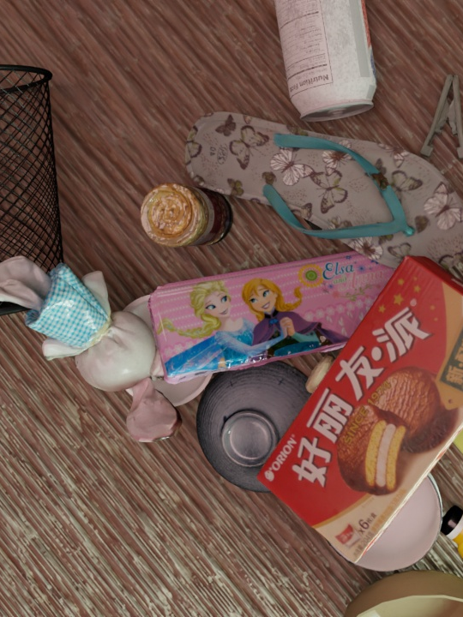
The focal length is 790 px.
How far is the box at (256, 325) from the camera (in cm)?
70.1
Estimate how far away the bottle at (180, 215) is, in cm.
72.2
